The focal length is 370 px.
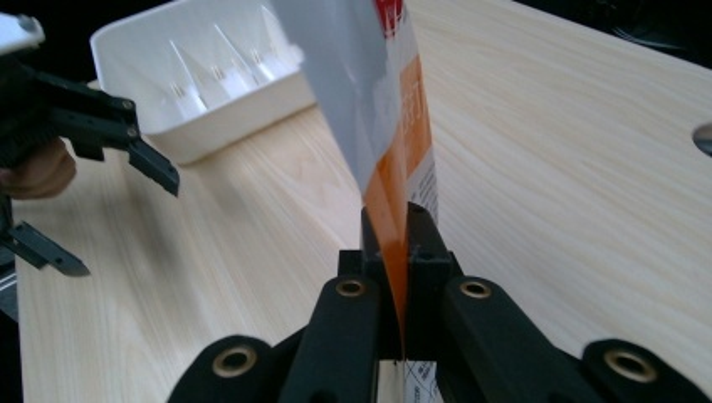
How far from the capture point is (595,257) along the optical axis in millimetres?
242

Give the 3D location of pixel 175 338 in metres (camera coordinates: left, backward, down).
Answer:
(0.124, -0.249, 0.094)

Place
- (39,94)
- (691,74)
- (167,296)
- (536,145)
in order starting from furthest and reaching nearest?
(691,74), (536,145), (167,296), (39,94)

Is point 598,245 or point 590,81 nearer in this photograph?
point 598,245

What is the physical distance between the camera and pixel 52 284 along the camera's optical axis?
0.959ft

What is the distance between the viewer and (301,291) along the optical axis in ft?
0.845

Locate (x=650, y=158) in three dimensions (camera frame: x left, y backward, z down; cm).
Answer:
(-23.2, -28.5, -3.3)

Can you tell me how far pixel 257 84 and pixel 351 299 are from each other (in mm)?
404

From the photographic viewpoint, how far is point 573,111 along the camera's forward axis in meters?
0.328

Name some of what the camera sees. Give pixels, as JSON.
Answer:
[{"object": "pouch", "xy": [378, 108]}]

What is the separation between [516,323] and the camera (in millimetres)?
60

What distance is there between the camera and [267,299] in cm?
25.7

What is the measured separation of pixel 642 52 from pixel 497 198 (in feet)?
0.812

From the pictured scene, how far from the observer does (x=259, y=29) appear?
0.426 metres

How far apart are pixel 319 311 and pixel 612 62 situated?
0.428m

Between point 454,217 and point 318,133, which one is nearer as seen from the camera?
point 454,217

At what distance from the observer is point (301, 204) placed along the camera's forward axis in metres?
0.306

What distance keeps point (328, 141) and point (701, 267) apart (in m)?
0.289
